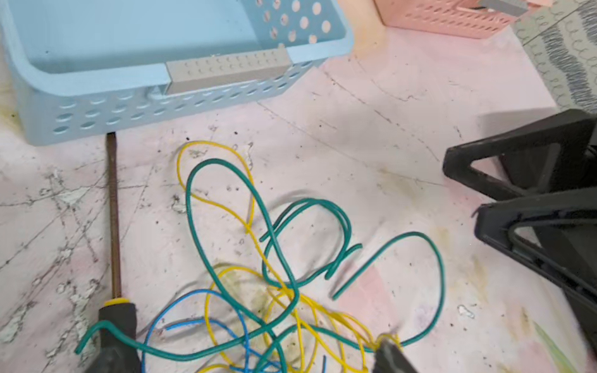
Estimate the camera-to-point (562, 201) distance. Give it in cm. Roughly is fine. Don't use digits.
twenty centimetres

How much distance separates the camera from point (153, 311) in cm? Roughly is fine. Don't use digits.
twenty-four centimetres

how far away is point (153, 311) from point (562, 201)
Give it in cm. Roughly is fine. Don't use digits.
twenty-one centimetres

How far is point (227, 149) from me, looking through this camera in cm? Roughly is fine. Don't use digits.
thirty centimetres

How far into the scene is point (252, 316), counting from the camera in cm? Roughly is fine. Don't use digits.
twenty-six centimetres

